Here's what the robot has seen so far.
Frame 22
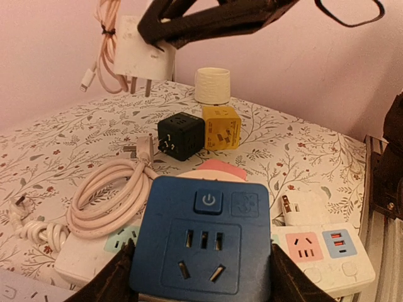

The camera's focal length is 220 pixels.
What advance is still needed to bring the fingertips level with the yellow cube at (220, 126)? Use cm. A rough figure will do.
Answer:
27
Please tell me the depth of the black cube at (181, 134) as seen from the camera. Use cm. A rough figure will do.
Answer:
31
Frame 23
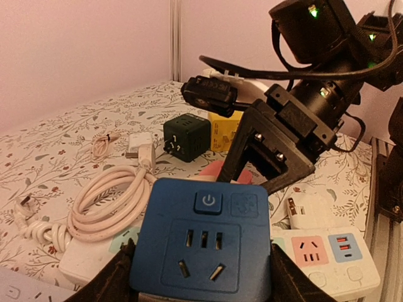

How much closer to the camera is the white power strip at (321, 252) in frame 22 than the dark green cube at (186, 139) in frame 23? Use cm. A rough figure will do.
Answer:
15
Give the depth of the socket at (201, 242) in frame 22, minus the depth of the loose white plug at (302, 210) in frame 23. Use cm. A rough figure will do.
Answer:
-14
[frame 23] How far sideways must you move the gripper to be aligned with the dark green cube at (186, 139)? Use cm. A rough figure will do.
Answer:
2 left
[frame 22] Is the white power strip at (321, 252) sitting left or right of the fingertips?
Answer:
right
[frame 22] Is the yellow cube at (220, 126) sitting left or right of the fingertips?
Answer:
right
